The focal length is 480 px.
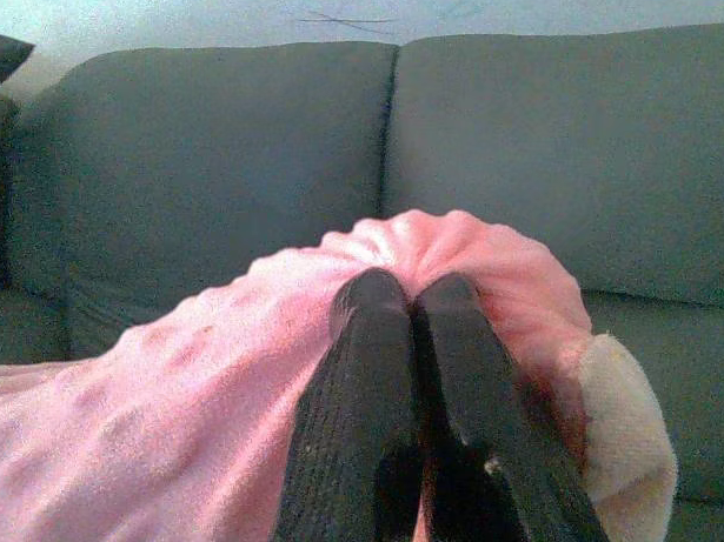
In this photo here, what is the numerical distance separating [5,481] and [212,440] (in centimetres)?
4.6

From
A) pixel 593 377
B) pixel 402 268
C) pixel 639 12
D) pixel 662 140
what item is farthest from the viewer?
pixel 639 12

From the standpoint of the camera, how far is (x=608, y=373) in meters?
0.069

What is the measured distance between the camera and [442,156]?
23.15 inches

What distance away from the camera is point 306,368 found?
9.8 centimetres

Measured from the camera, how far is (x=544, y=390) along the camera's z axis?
0.075m

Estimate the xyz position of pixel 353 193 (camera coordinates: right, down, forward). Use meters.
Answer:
(-0.011, -0.099, 0.607)

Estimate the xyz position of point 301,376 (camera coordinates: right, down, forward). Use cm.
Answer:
(-1.2, 2.1, 9.6)

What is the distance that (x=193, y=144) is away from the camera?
0.610 m

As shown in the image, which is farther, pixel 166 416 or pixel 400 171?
pixel 400 171

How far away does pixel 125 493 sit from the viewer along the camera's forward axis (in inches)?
3.39

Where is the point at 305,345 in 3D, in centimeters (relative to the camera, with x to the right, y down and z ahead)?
(-1.2, 1.6, 10.2)

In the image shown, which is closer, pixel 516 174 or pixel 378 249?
pixel 378 249

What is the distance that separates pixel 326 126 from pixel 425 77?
0.141m

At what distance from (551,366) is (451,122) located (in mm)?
551

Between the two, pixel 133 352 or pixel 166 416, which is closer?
pixel 166 416

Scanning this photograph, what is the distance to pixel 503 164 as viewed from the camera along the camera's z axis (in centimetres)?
56.8

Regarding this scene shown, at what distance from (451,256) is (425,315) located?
1.52 inches

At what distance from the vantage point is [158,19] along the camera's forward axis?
795 millimetres

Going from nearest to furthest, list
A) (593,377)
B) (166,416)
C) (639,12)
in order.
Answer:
(593,377) → (166,416) → (639,12)

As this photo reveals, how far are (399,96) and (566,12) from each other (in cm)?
30.1

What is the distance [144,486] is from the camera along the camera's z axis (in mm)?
86

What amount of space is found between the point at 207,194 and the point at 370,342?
58.8cm
